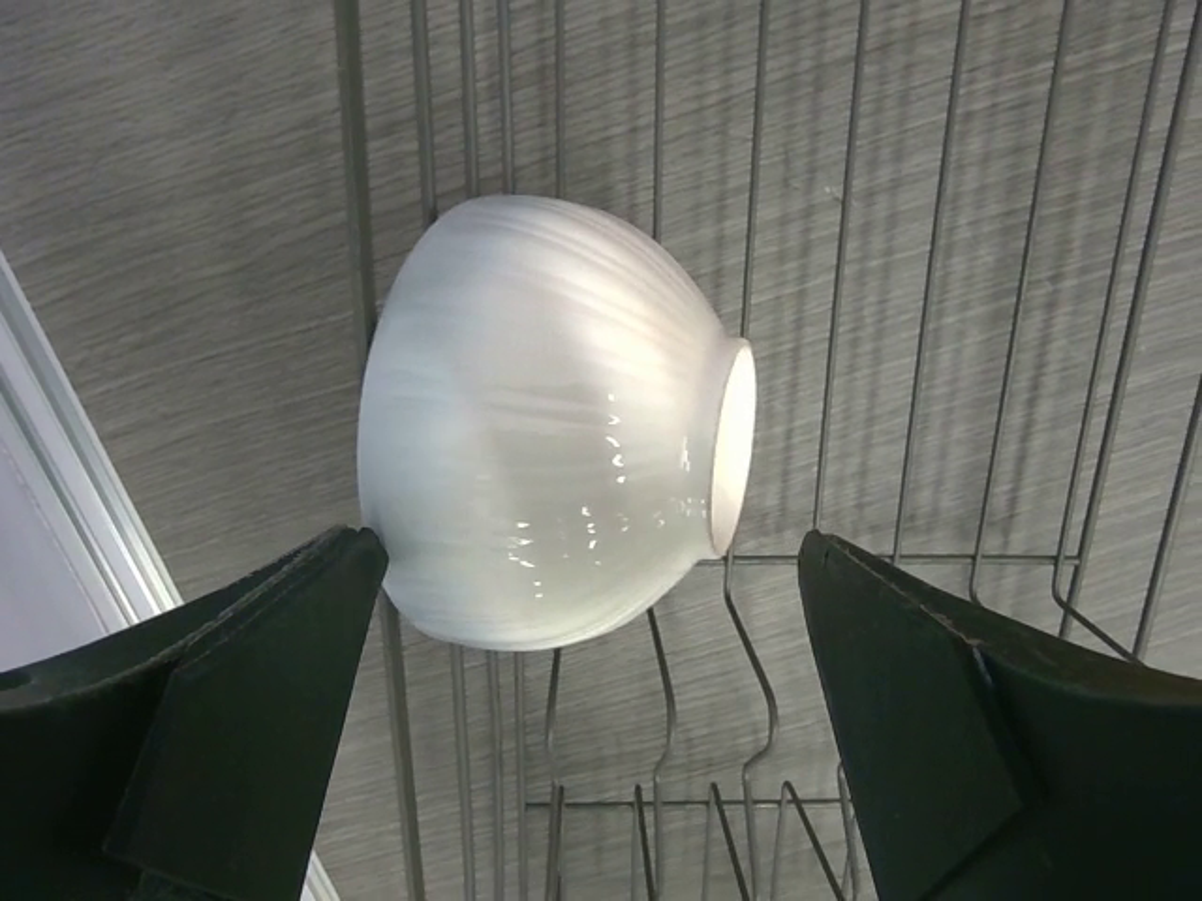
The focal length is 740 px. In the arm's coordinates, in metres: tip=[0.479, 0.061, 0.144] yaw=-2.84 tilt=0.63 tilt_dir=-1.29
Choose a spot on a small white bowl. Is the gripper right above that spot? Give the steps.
Small white bowl: at (547, 423)
Where the gripper would land: (586, 544)
Offset right in the image ≈ -0.006 m
Offset up in the image ≈ 0.027 m
Image right, in the arm's axes = (cos(yaw), sin(yaw)) = (cos(-2.84), sin(-2.84)) = (-0.955, -0.297)
Image up, in the arm's axes = (-sin(yaw), cos(yaw)) = (0.297, -0.955)
Move = offset right * image right + offset up * image up = -0.006 * (-0.955, -0.297) + 0.027 * (0.297, -0.955) = (0.014, -0.024) m
Goal = tip + move = (0.479, 0.061) + (0.014, -0.024) = (0.493, 0.037) m
Length of the move = sqrt(0.014^2 + (-0.024)^2) = 0.028 m
Lined up (within 0.02 m)? 0.028 >= 0.02, so no
